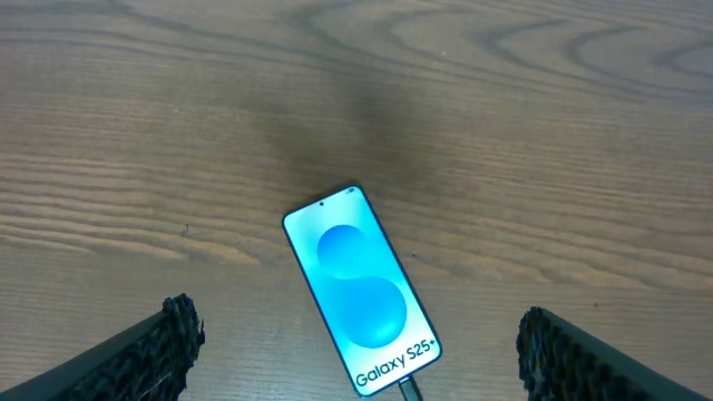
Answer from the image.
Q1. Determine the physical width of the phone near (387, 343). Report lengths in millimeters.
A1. 74

